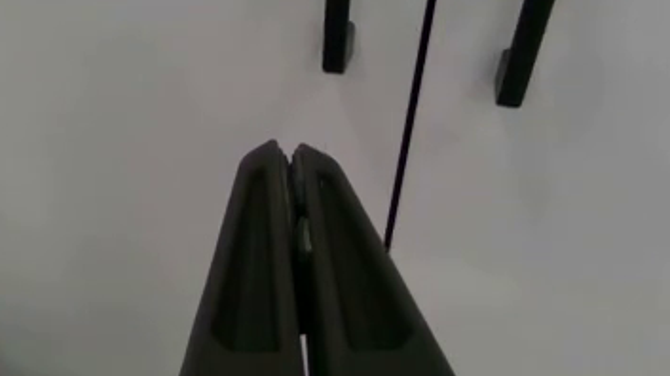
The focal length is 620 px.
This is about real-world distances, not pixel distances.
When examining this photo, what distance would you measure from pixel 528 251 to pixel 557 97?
10.0cm

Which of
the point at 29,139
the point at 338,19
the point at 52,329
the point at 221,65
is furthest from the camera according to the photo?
the point at 52,329

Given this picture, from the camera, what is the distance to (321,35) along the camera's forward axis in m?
0.308

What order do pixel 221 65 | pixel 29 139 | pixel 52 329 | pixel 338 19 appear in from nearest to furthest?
pixel 338 19, pixel 221 65, pixel 29 139, pixel 52 329

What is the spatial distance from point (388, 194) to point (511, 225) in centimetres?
6.9

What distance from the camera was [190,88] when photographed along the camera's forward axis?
1.118 feet

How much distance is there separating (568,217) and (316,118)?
5.70 inches

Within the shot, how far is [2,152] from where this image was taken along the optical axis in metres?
0.403

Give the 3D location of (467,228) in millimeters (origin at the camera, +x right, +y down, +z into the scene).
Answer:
(73, 24, 369)

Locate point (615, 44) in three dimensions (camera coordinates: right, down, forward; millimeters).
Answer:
(121, -63, 290)

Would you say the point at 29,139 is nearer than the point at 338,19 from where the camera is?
No

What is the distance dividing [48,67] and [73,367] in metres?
0.336

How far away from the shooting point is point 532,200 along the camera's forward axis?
349 millimetres

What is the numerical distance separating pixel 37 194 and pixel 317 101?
231 mm

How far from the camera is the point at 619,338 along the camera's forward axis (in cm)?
40.0

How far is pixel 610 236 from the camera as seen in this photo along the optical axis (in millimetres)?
355

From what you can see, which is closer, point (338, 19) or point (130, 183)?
point (338, 19)

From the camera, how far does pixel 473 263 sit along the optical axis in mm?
384

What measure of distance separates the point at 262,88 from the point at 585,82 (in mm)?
156

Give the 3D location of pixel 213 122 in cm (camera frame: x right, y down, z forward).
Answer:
(-7.2, -3.8, 35.3)

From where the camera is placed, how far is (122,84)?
13.72 inches

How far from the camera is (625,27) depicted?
0.934 feet

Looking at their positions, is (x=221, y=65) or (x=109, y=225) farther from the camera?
(x=109, y=225)
